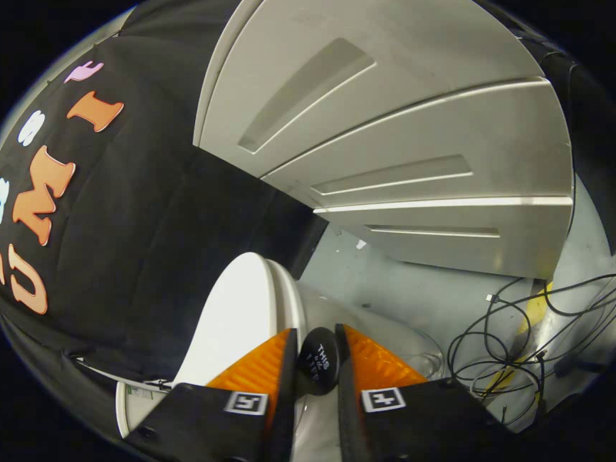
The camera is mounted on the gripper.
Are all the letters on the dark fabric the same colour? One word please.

No

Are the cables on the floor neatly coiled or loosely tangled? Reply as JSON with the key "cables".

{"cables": "loosely tangled"}

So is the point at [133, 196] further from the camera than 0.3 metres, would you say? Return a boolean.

True

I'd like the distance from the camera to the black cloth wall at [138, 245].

0.764 metres

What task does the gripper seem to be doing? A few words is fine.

handling a black rounded object

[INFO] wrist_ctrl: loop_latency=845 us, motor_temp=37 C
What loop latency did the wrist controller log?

The logged loop latency was 845 us.

